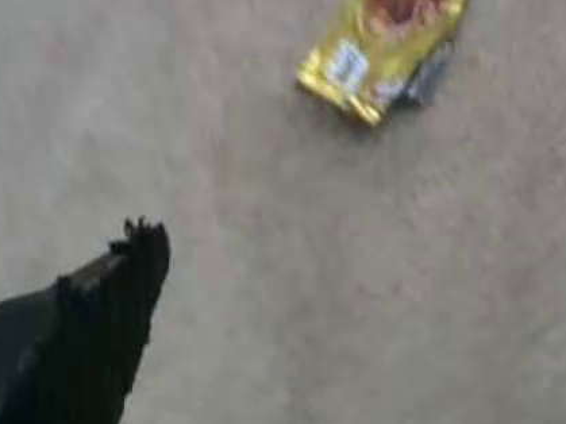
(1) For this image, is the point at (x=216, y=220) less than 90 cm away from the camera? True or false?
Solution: True.
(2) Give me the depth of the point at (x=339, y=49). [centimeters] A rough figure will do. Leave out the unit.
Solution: 41
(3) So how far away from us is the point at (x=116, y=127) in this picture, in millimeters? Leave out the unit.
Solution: 436
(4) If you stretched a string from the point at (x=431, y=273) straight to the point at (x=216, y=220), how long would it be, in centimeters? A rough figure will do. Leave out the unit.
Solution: 13
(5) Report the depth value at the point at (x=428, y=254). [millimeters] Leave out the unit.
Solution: 357
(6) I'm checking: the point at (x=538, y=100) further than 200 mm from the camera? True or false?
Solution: True.
